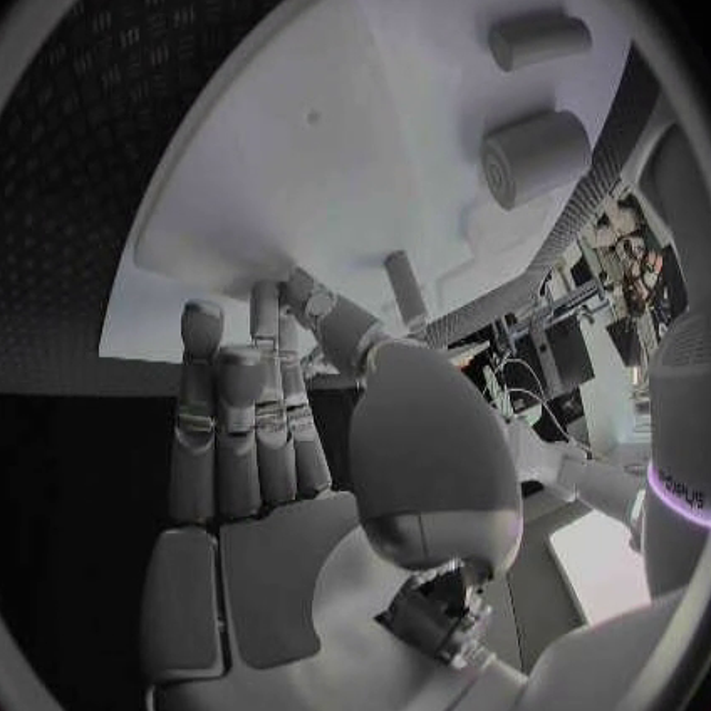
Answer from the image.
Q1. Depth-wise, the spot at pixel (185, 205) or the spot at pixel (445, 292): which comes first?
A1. It looks like the spot at pixel (185, 205) is nearer.

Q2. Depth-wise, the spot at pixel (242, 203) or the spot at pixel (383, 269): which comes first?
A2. It looks like the spot at pixel (242, 203) is nearer.

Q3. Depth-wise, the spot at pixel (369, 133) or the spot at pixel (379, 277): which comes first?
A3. It looks like the spot at pixel (369, 133) is nearer.

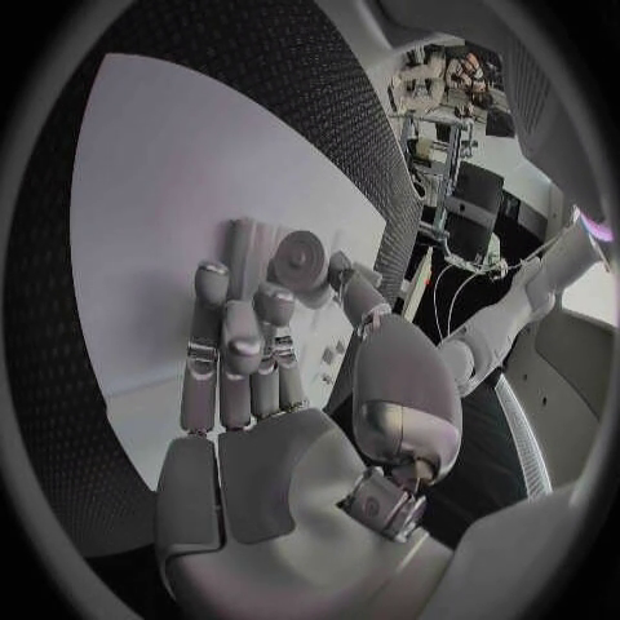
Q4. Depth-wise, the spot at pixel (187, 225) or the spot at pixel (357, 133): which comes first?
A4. It looks like the spot at pixel (187, 225) is nearer.

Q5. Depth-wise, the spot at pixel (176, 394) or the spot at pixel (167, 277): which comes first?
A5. It looks like the spot at pixel (167, 277) is nearer.

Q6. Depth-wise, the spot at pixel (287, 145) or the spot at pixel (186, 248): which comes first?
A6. It looks like the spot at pixel (186, 248) is nearer.

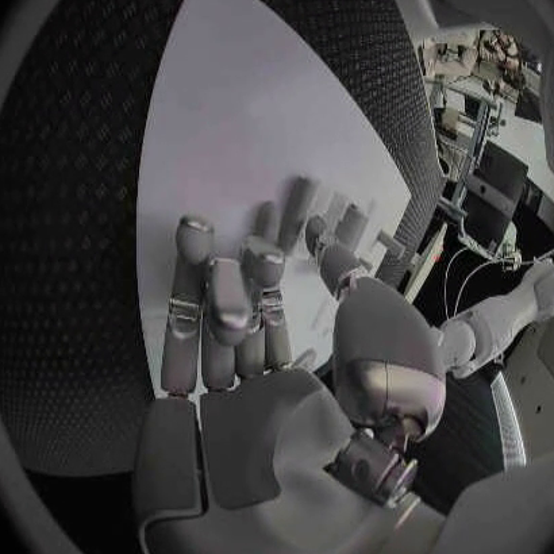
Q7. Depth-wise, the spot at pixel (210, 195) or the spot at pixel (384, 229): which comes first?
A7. It looks like the spot at pixel (210, 195) is nearer.

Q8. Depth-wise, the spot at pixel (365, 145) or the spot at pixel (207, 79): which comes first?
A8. It looks like the spot at pixel (207, 79) is nearer.

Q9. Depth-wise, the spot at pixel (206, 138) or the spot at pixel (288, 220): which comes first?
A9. It looks like the spot at pixel (206, 138) is nearer.

